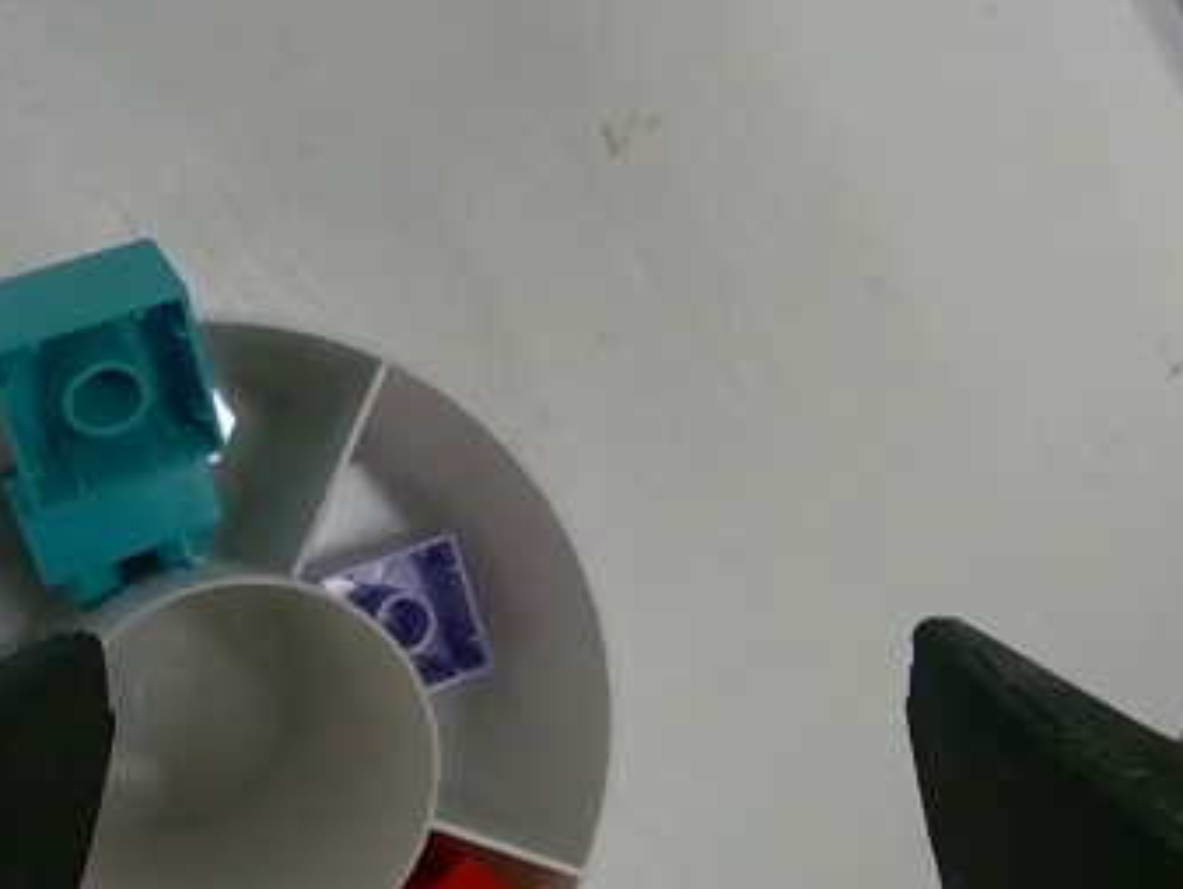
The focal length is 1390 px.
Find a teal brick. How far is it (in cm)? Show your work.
Pixel: (99, 414)
Edges: (8, 449), (215, 398)
Size in the image = √((215 - 8)² + (449 - 398)²) = 213 px
Real size ≈ 3.2 cm
Depth = focal length × real size / size in the image = 1390 × 3.2 / 213 = 20.9 cm
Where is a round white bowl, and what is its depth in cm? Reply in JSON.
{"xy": [544, 684], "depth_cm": 28.0}
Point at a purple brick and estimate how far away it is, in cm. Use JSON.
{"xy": [407, 603], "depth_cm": 29.5}
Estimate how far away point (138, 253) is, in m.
0.22
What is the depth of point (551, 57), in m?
0.36
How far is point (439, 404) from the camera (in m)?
0.26
